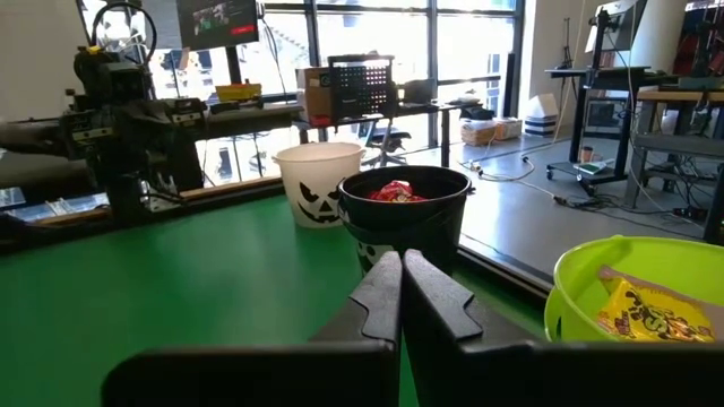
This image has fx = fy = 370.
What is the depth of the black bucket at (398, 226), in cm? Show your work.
Actual size ~ 12.7 cm
Edges: (343, 220), (462, 216)
Size in the image = sqrt((462 - 343)**2 + (220 - 216)**2) = 119 px
Distance from the camera = focal length * actual size / size in the image = 370 * 12.7 / 119 = 39.5 cm
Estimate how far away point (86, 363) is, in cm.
33.1
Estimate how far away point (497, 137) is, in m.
5.040
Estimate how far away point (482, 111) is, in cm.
486.3
